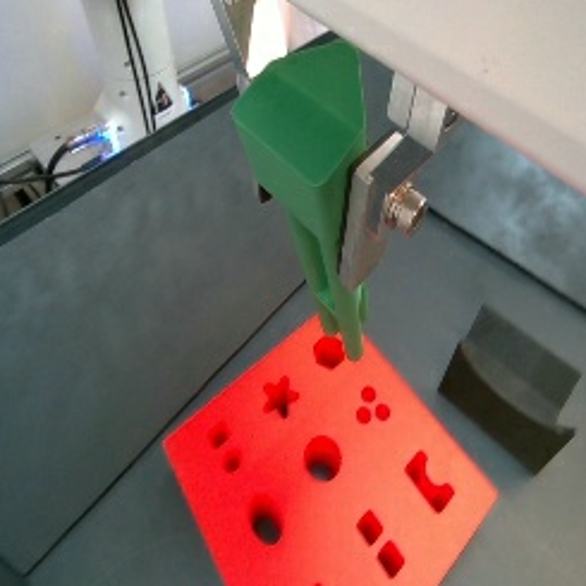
please estimate depth for the surface at <104, 96>
Tell me briefly.
I'd say 0.614 meters.
I want to know how far the surface at <228, 474> is from the camera. Tell me briefly.
Depth: 0.353 meters.
Give me the depth of the surface at <302, 147>. Tell me briefly.
It's 0.110 meters away.
What is the direct line distance between the surface at <218, 242> and the surface at <228, 474>? Tell me briefly.
Roughly 0.213 meters.
For my depth test, please say which of the surface at <53, 202> and the surface at <209, 278> is the farther object. Tell me briefly.
That would be the surface at <209, 278>.
Report the depth value at the surface at <534, 269>. Tell me briefly.
The surface at <534, 269> sits about 0.549 meters away.
